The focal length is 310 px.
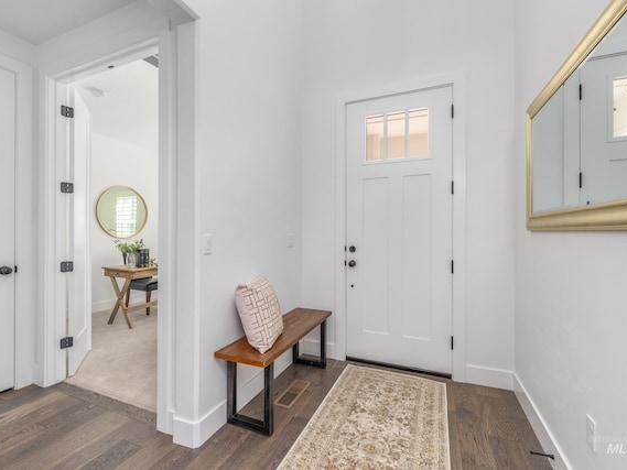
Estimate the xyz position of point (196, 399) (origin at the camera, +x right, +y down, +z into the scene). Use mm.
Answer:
(-649, 910, 1672)

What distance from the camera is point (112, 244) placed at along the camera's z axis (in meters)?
4.65

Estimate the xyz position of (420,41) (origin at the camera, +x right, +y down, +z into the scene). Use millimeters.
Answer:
(902, -1644, 2620)

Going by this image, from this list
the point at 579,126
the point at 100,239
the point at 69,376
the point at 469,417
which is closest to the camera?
the point at 579,126

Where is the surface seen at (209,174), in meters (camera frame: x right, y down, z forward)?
(-0.61, -0.36, 1.79)

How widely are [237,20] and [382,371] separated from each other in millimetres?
2858

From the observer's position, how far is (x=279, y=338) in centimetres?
207

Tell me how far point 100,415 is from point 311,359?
1.64 metres

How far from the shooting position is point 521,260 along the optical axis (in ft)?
7.10

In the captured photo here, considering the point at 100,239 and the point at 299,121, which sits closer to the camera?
the point at 299,121

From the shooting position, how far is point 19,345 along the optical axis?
89.5 inches

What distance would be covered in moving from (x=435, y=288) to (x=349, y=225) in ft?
3.00

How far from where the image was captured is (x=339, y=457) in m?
1.59

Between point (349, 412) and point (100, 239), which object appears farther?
point (100, 239)

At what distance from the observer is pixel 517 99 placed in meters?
2.28

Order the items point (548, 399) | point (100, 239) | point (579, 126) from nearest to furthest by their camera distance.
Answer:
1. point (579, 126)
2. point (548, 399)
3. point (100, 239)

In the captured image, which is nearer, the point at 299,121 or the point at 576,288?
the point at 576,288

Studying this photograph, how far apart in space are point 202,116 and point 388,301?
2.07 m

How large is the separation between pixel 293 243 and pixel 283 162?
75cm

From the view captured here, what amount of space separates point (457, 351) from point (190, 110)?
8.50ft

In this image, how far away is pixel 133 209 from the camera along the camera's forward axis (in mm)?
4892

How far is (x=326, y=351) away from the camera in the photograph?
9.55ft

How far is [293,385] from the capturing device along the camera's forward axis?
2369 mm
